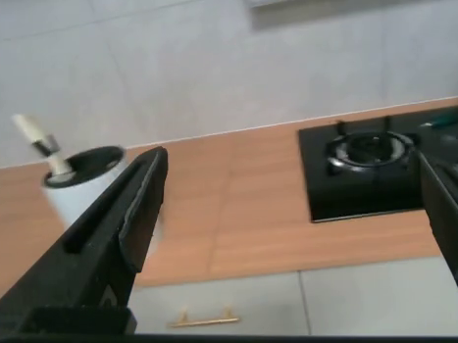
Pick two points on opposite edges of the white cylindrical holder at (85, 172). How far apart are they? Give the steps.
True size ≈ 14.0 cm
Edge pixels: (53, 205), (112, 146)
Size in the image = sqrt((112 - 53)^2 + (205 - 146)^2) = 83 px
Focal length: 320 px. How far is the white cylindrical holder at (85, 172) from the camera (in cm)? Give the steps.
Distance = focal length * true size / size in the image = 320 * 14.0 / 83 = 54.0 cm
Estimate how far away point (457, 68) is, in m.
1.008
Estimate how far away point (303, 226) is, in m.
0.625
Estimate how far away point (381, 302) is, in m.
0.685
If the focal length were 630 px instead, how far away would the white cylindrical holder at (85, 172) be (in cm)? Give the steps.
Distance = focal length * true size / size in the image = 630 * 14.0 / 83 = 106.3 cm
